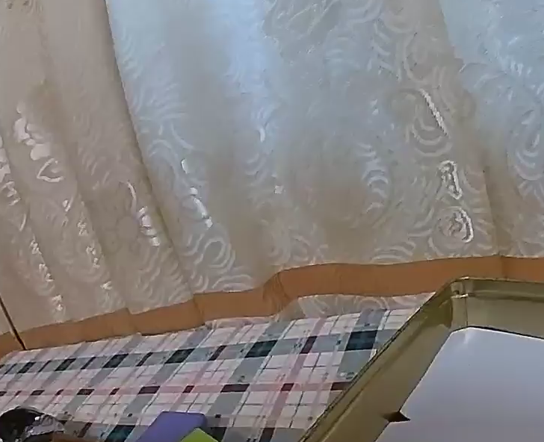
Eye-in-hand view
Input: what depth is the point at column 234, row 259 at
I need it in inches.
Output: 15.9 in.
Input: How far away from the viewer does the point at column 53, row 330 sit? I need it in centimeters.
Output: 53.1 cm.
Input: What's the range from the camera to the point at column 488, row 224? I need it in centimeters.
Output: 33.4 cm.
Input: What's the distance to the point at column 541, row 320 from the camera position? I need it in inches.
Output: 9.9 in.
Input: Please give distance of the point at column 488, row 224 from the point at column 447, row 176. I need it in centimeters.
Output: 5.2 cm.
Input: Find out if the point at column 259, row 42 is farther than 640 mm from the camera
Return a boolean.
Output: False
